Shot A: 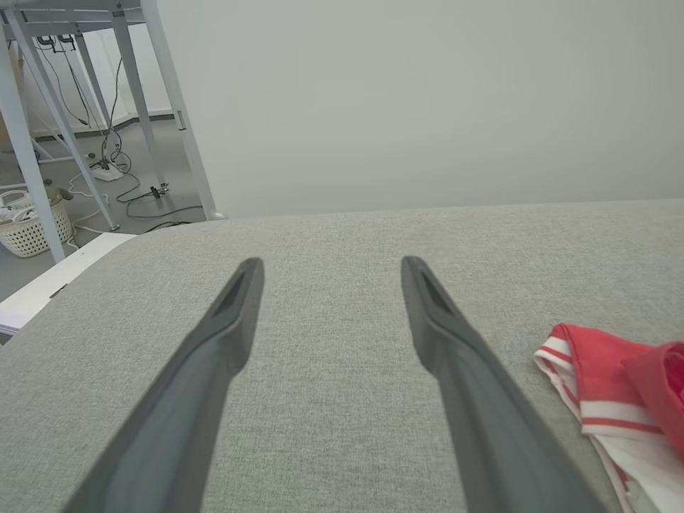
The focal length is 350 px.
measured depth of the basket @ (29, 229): 109.9 cm
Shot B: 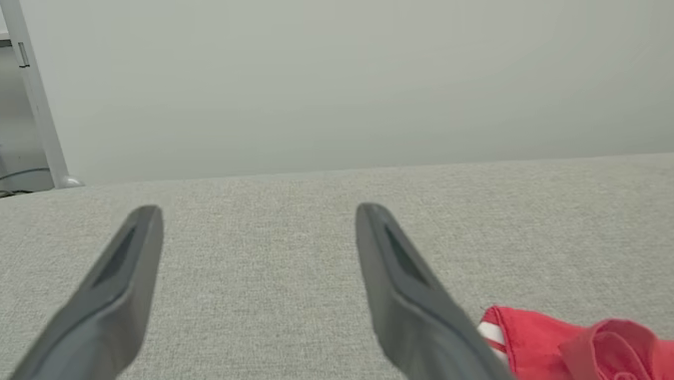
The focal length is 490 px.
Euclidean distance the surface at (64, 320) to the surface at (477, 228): 34.4 cm
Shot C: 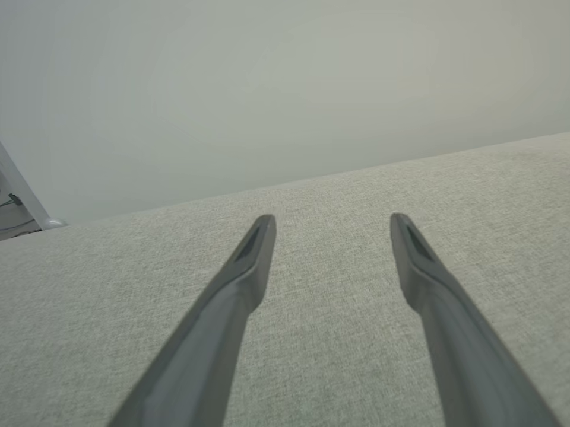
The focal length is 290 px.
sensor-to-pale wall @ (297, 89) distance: 46.0 cm
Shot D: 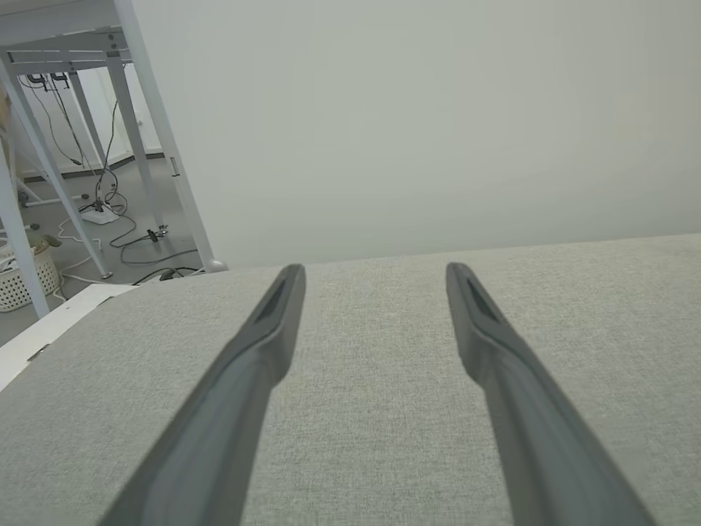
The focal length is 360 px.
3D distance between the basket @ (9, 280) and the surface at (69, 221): 91.4 cm
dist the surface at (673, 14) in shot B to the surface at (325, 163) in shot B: 45.5 cm
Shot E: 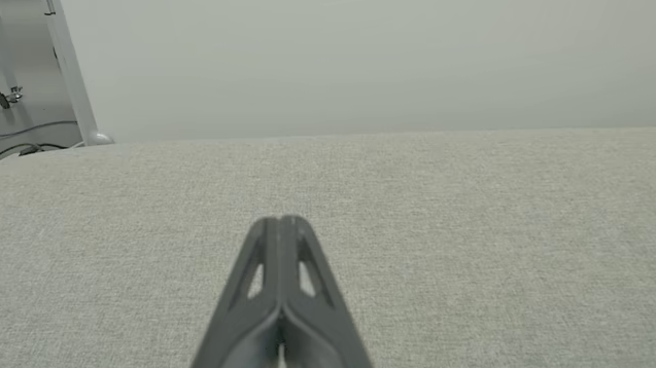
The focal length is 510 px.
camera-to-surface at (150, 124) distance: 72.7 cm
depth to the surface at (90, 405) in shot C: 14.2 cm
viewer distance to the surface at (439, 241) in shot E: 33.1 cm
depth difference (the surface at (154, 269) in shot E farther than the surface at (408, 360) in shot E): 5.3 cm
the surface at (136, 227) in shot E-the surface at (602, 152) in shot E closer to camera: The surface at (136, 227) in shot E
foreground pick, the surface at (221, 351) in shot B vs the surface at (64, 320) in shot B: The surface at (64, 320) in shot B
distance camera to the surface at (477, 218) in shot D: 63.0 cm
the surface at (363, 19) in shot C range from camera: 40.7 cm
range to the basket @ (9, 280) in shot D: 111.2 cm
